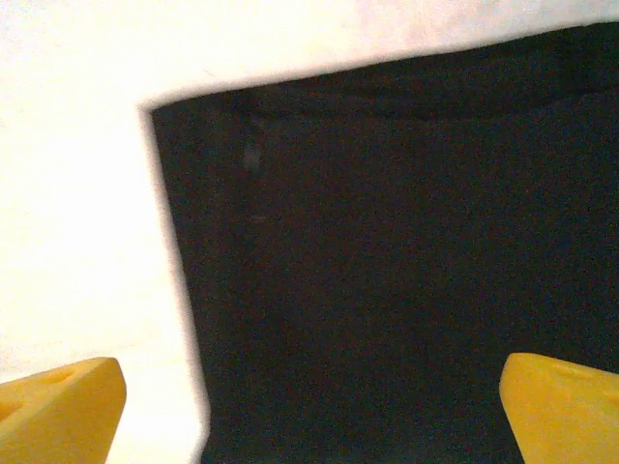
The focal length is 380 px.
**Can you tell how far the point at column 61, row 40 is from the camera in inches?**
Approx. 7.8 in

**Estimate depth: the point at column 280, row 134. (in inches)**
Approx. 7.5 in

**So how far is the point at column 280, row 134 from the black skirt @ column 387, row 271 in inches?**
Approx. 3.4 in

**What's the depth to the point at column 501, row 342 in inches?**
Approx. 7.4 in

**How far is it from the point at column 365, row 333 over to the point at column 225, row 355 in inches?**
Approx. 3.0 in

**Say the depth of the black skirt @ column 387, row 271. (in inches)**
Approx. 7.4 in

